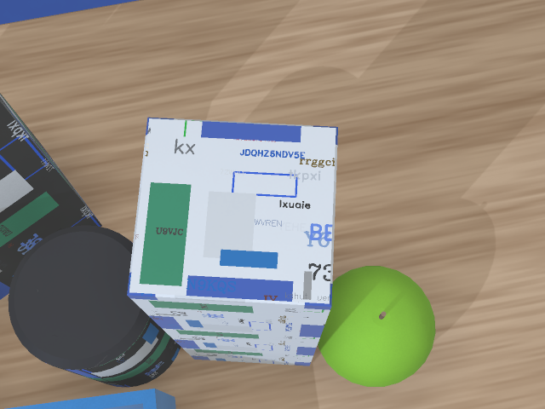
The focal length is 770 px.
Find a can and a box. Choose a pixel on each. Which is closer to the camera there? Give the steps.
Can: at (87, 309), depth ≈ 34.2 cm
Box: at (237, 237), depth ≈ 26.1 cm
Comparison: 26.1 < 34.2
Closer: box
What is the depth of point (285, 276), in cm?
25.7
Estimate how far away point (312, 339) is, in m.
0.34
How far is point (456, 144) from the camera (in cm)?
49.4
